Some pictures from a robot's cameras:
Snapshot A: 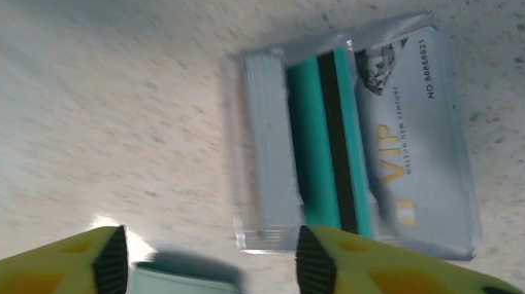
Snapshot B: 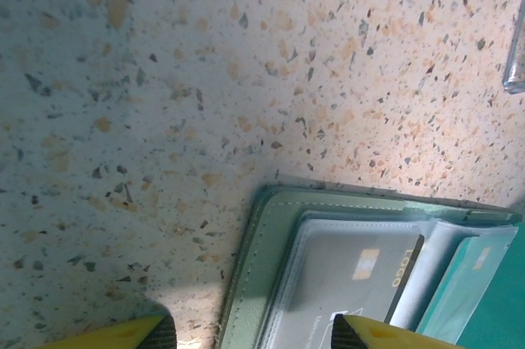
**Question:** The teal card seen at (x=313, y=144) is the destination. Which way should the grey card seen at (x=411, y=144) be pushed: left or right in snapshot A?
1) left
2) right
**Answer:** 1

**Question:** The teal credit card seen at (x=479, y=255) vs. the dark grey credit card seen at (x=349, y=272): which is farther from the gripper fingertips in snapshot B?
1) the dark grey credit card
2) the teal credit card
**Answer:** 2

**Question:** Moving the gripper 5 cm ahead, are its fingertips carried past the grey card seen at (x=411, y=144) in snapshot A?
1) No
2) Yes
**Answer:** 1

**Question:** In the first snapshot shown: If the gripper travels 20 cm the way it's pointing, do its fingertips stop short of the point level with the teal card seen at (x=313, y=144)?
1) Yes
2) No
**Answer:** 2

